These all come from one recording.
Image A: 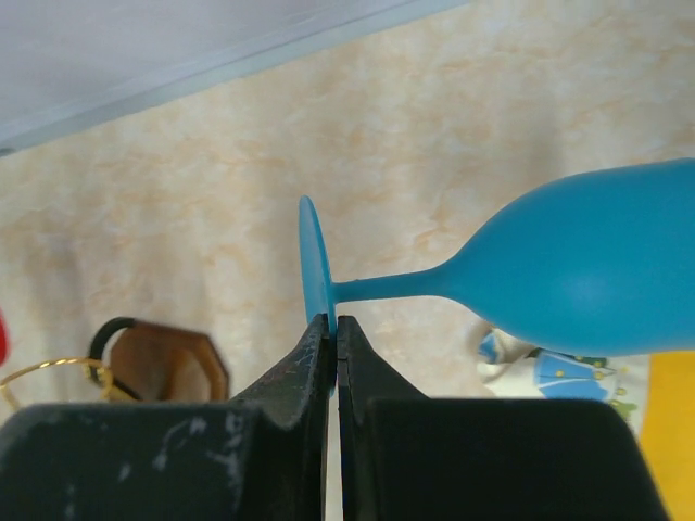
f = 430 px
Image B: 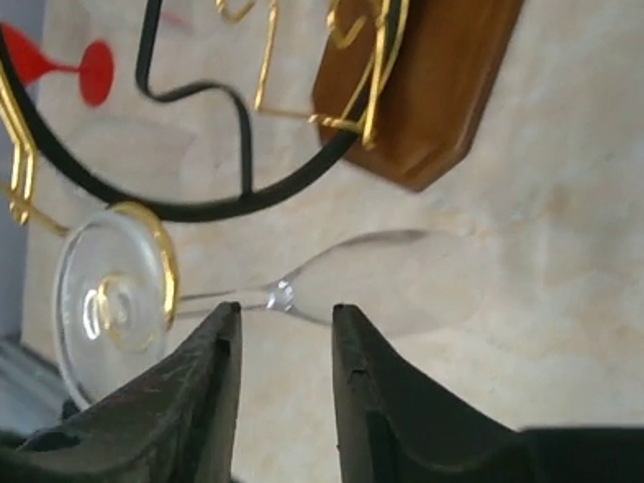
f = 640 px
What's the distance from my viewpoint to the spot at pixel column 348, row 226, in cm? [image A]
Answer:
37.2 cm.
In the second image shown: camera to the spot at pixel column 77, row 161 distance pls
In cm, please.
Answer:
28.6 cm.
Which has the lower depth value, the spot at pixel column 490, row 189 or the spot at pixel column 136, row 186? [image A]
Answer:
The spot at pixel column 490, row 189.
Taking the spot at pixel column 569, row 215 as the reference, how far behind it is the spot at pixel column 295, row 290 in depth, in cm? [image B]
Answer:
14.0 cm.
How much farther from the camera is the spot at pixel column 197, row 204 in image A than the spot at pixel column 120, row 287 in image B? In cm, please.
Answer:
19.6 cm.
